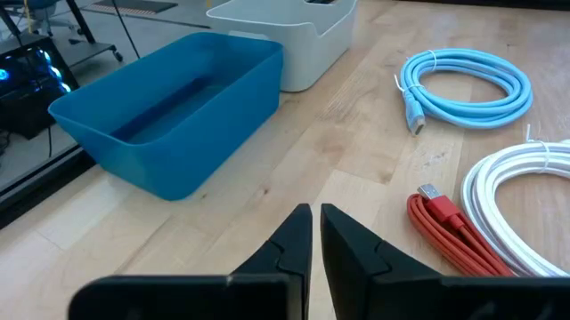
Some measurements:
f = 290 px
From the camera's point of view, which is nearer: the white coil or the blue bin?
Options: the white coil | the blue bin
the white coil

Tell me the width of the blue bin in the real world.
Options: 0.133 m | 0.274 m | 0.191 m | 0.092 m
0.191 m

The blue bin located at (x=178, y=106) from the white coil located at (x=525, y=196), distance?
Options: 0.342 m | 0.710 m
0.342 m

